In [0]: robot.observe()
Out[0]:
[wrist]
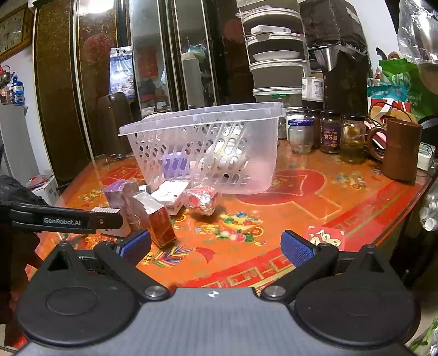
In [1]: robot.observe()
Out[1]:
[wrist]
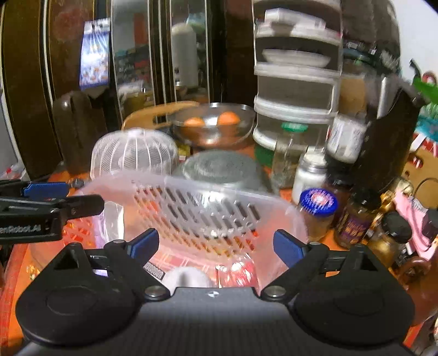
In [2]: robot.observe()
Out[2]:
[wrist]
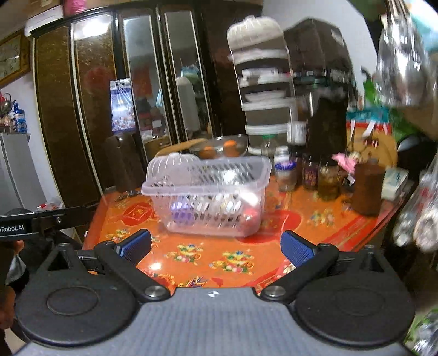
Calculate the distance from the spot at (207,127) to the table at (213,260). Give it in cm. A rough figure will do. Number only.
128
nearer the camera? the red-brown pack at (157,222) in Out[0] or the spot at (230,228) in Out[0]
red-brown pack at (157,222) in Out[0]
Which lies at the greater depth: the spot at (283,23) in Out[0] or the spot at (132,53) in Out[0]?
spot at (132,53) in Out[0]
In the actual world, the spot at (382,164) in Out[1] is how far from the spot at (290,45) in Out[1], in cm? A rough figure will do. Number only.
32
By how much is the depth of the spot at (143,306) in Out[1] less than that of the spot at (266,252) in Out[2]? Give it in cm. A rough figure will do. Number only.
33
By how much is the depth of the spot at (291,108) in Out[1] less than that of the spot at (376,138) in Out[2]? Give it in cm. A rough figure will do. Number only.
33
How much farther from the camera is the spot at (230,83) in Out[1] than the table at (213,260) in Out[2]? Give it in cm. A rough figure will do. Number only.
75
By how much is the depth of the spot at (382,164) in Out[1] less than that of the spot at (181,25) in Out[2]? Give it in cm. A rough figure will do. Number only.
88
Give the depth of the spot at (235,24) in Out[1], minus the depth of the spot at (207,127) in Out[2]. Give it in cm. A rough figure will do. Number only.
-59
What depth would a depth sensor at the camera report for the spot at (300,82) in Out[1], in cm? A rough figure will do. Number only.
40
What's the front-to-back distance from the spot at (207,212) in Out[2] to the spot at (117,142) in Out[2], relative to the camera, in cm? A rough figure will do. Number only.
37
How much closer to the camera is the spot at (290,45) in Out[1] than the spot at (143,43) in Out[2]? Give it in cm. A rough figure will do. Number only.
77
